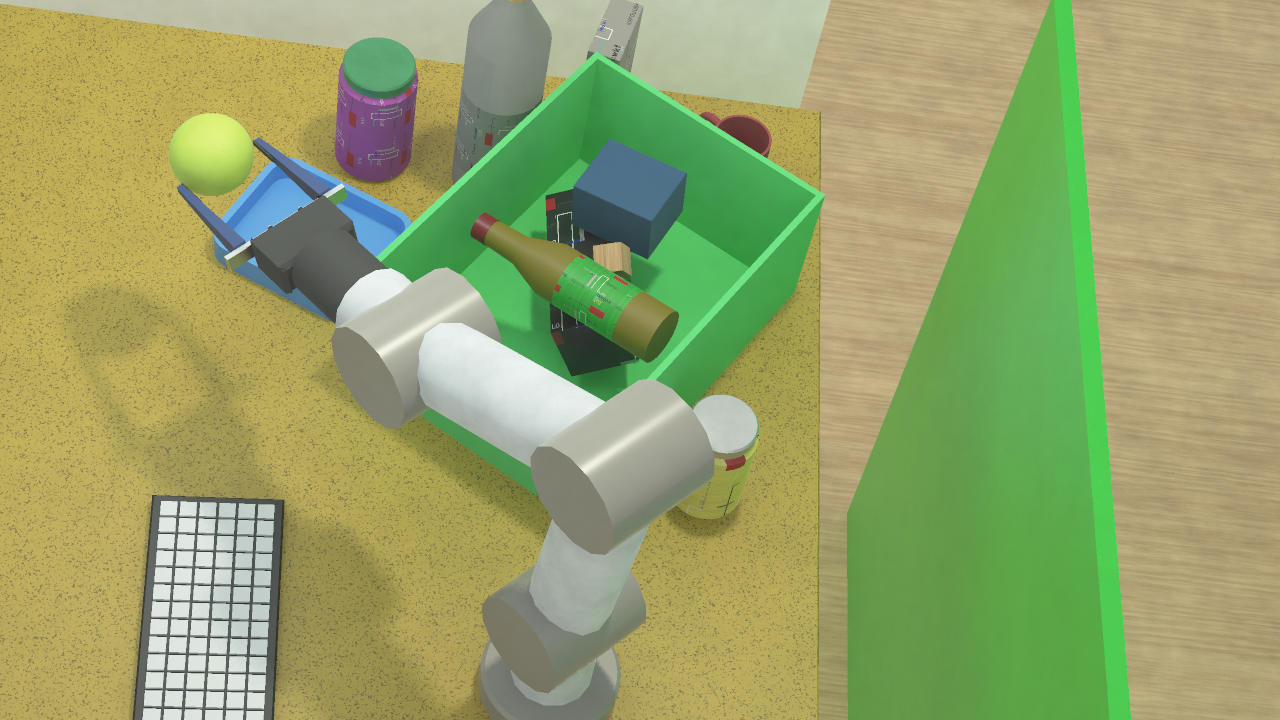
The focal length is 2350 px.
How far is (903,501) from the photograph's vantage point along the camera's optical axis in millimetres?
3102

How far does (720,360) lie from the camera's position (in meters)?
2.496

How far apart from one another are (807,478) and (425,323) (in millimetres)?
580

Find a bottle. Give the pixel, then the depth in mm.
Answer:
(583, 289), 2364 mm

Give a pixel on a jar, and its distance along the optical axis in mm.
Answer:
[730, 453], 2324 mm

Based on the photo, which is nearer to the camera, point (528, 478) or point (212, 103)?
point (528, 478)

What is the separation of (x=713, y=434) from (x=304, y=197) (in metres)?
0.572

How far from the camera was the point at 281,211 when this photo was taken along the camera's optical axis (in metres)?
2.576

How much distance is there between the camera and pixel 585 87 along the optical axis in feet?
8.411

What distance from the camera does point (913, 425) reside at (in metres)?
3.097

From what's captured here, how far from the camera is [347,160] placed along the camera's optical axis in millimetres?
2601

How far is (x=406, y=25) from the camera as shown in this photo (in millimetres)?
2952

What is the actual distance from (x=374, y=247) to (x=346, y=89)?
0.574ft

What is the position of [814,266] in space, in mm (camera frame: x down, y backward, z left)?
(-105, -2639, -196)

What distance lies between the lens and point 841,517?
11.480 ft

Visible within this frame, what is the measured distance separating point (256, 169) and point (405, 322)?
63.4cm

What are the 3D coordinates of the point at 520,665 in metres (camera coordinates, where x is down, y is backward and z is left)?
(0.281, -2.163, 0.110)

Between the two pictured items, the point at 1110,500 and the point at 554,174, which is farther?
the point at 554,174
